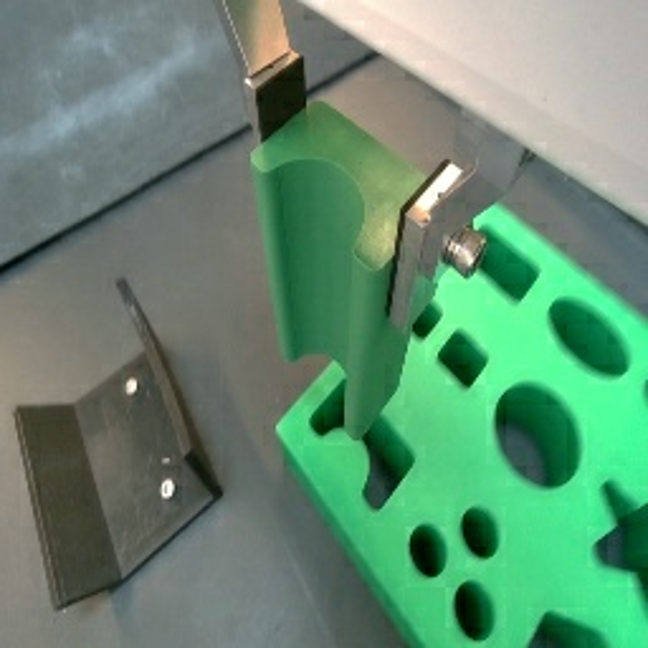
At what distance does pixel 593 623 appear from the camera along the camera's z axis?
0.209m

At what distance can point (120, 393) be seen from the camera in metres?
0.326

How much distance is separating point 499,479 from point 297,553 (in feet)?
0.460

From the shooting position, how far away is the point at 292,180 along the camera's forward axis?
14.8 centimetres

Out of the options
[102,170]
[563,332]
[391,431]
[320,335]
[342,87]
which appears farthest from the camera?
[342,87]

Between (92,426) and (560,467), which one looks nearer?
(560,467)

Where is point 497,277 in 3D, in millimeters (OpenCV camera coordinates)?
(159, -31, 347)

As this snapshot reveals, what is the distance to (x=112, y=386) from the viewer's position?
12.97 inches

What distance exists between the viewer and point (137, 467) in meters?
0.300

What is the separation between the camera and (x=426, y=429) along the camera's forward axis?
25.8 centimetres

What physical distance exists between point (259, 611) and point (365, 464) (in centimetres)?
10.5

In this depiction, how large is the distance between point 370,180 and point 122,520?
261 mm

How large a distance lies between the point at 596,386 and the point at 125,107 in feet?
1.546

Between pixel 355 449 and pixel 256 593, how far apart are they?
102 millimetres

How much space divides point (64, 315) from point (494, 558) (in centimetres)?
38.5

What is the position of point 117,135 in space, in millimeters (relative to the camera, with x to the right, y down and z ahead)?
(-213, -151, 420)

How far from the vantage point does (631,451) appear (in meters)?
0.245

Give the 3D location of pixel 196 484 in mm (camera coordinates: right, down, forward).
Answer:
(-90, 90, 294)

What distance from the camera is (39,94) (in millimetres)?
395

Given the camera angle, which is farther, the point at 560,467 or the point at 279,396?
the point at 279,396

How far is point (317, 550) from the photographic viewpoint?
278 mm

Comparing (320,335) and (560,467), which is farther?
(560,467)

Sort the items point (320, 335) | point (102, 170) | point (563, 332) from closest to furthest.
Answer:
point (320, 335) < point (563, 332) < point (102, 170)
